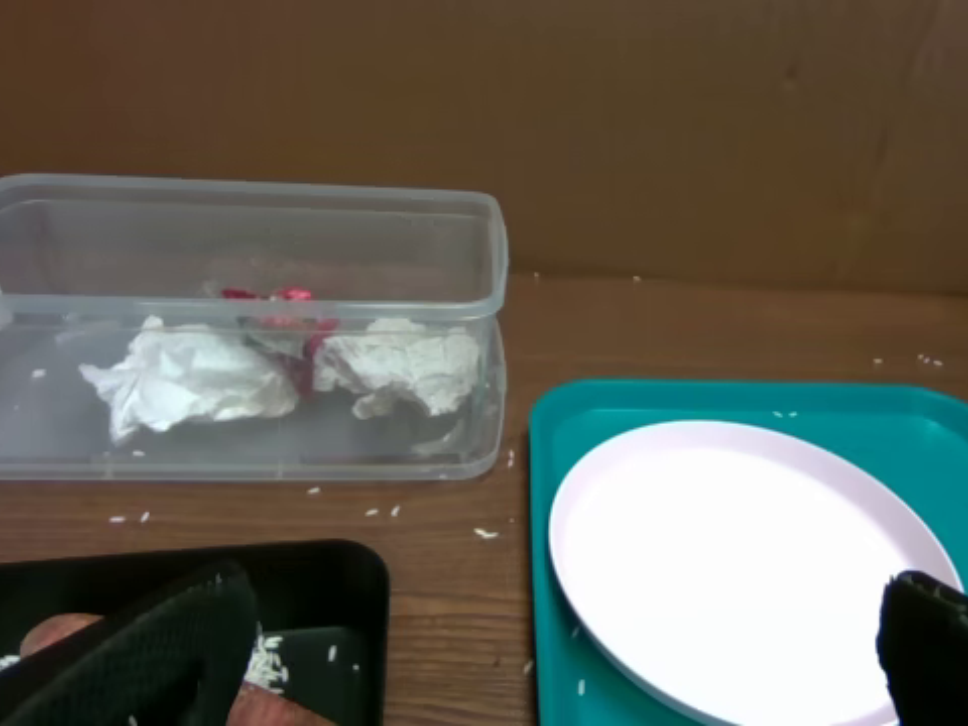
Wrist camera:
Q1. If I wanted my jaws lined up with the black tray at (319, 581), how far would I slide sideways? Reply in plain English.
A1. Around 99 millimetres left.

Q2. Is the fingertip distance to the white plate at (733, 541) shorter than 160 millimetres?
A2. no

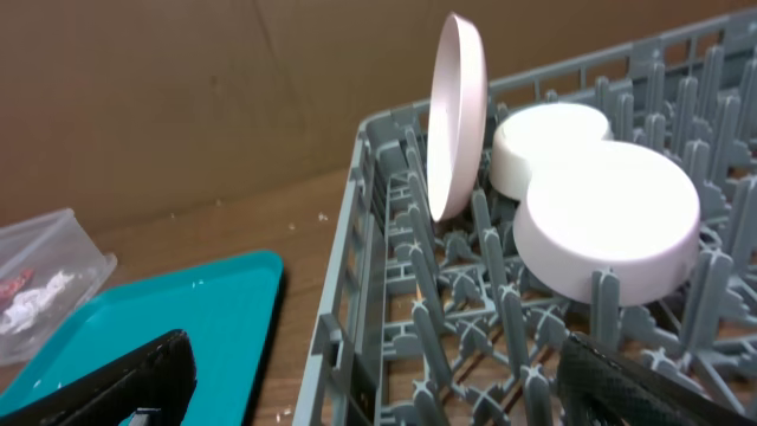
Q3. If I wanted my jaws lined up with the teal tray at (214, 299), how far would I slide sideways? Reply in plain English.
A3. Around 190 millimetres left.

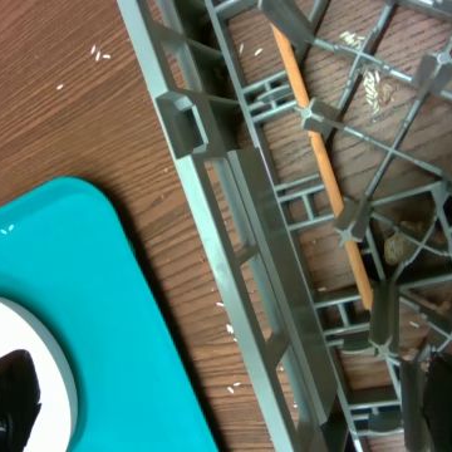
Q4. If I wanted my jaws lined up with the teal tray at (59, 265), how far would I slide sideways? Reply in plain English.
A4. Around 151 millimetres left.

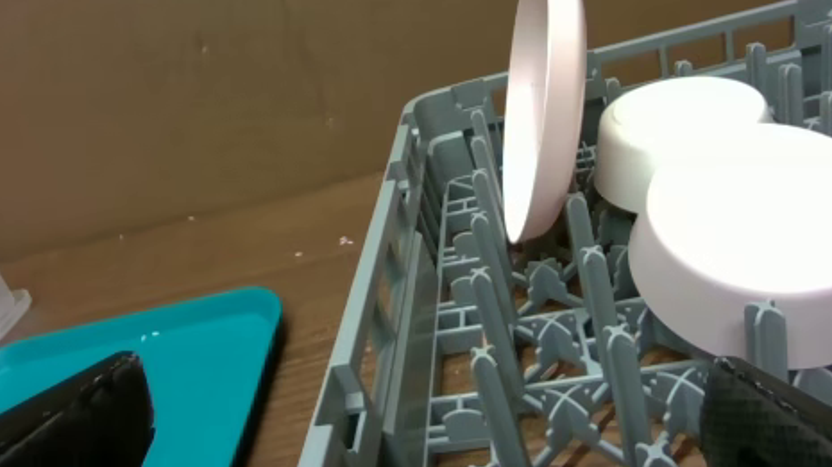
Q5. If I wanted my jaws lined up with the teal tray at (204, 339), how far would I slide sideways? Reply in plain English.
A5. Around 174 millimetres left.

